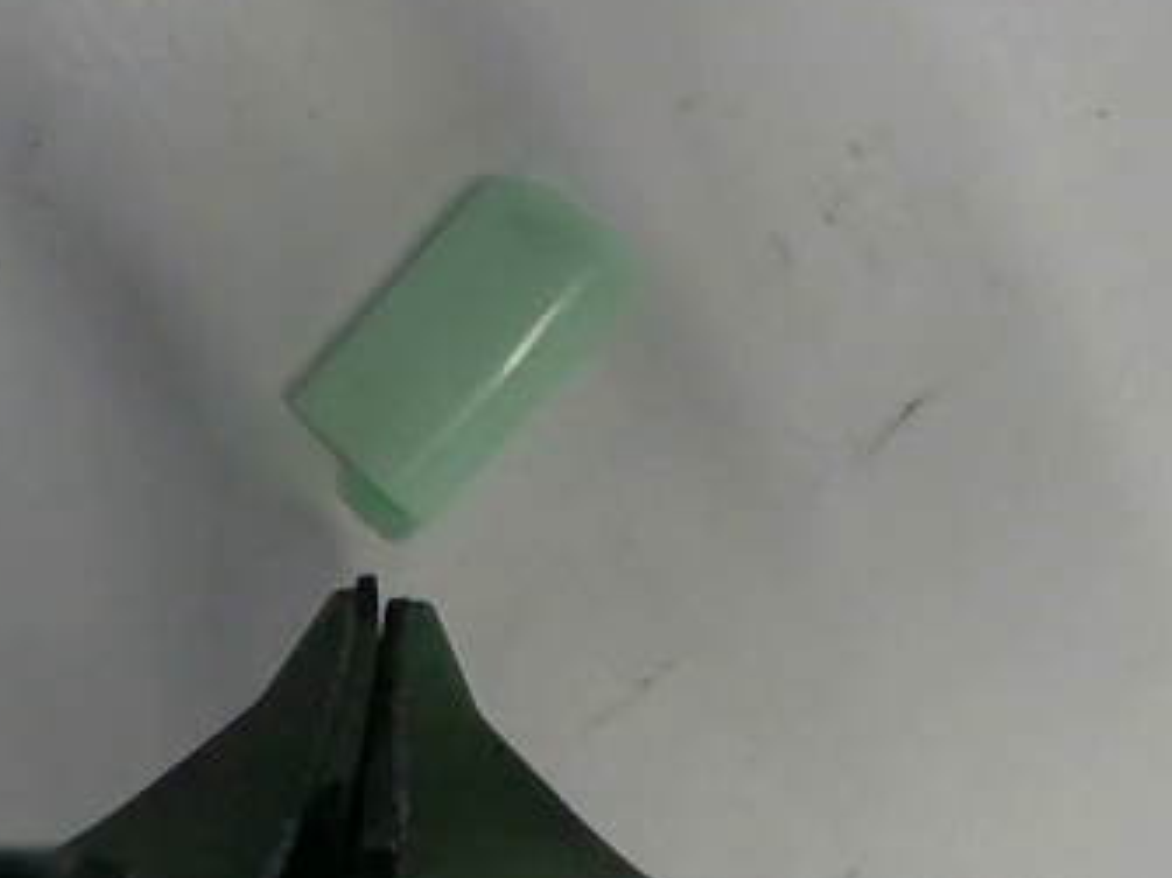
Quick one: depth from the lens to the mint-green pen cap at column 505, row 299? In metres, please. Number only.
0.167
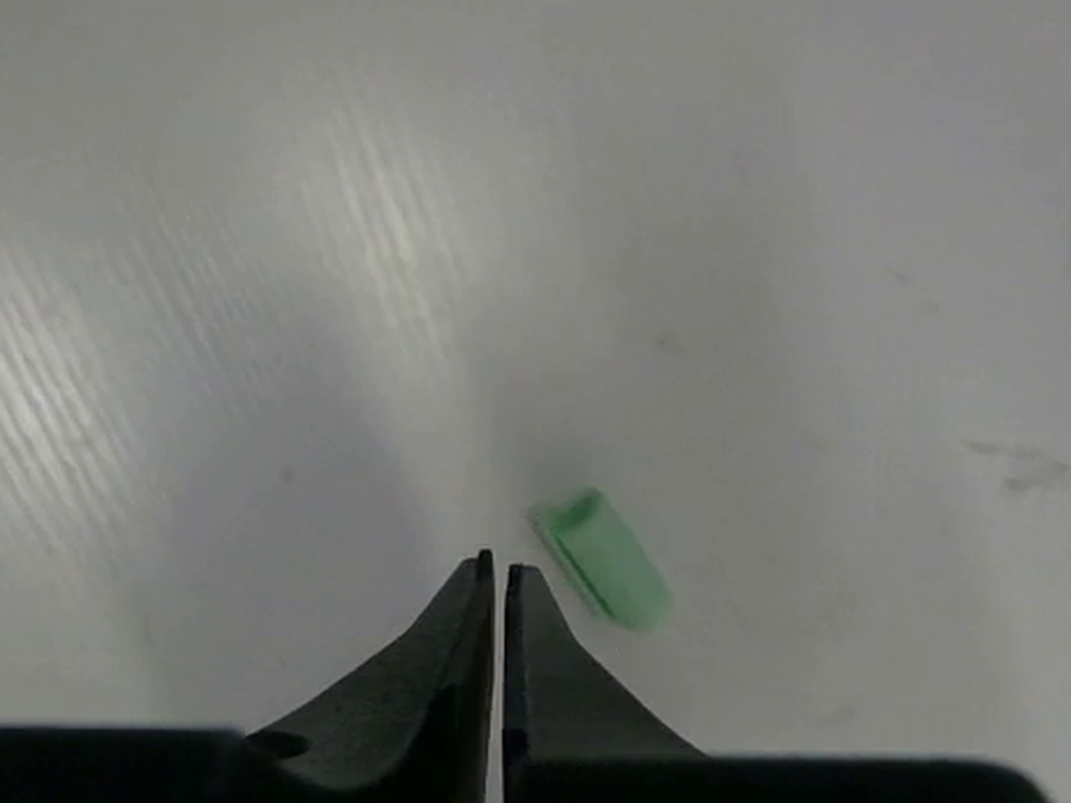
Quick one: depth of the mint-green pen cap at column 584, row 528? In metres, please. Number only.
0.254
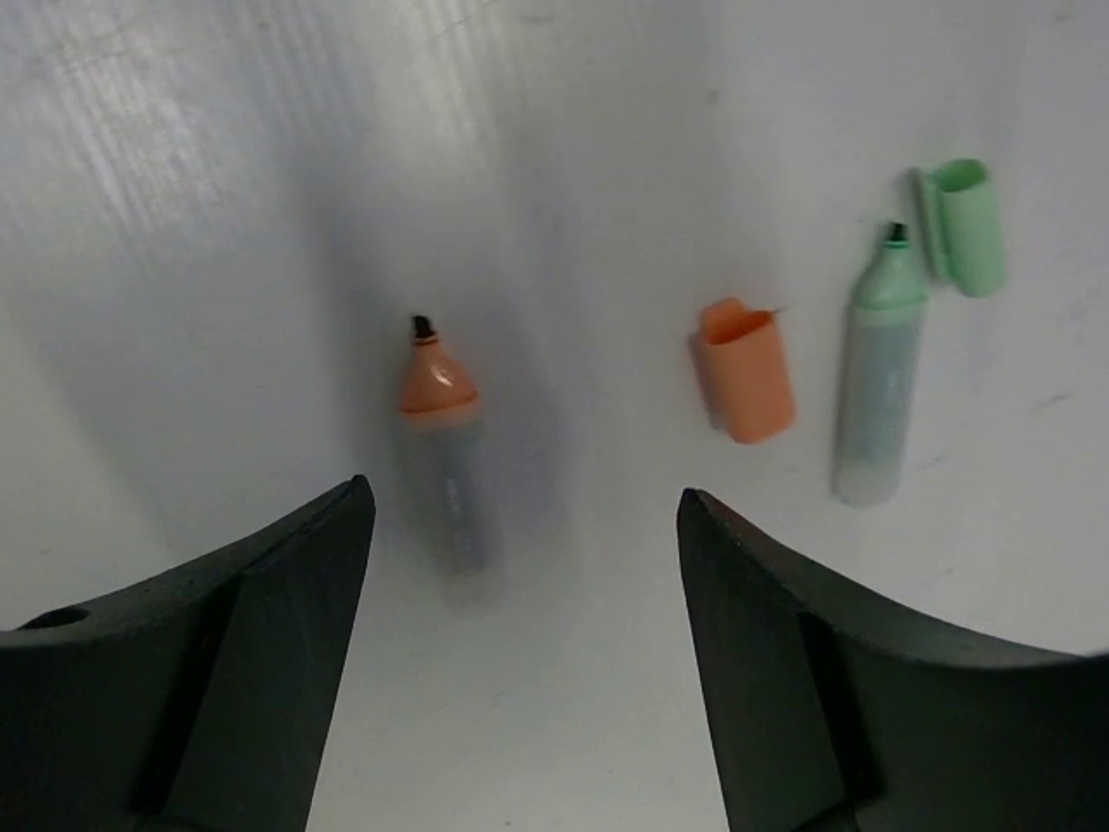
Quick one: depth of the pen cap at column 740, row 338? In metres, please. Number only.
0.203
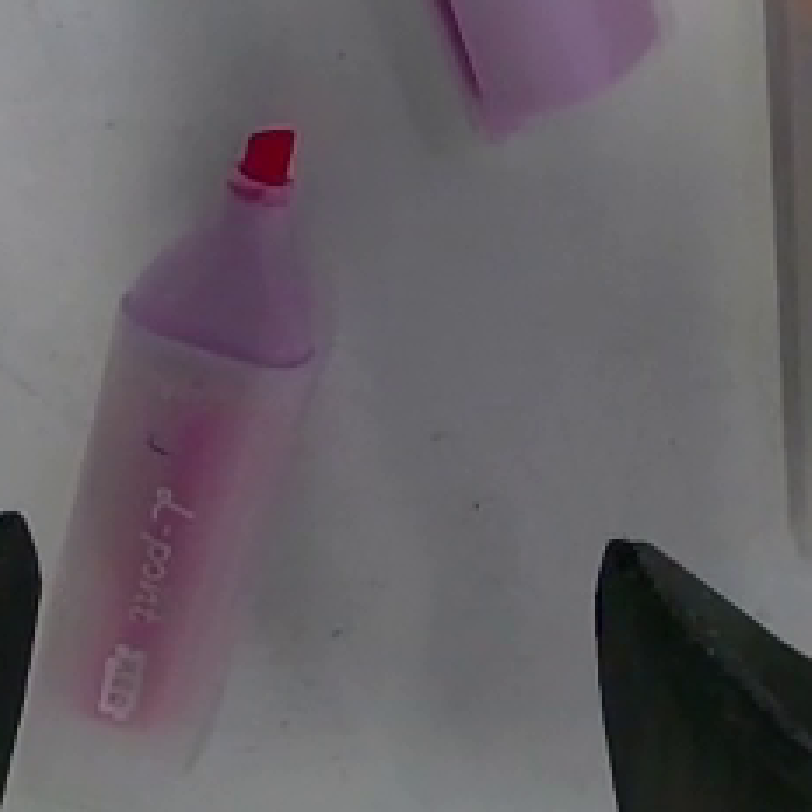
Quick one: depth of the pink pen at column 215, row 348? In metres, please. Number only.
0.164
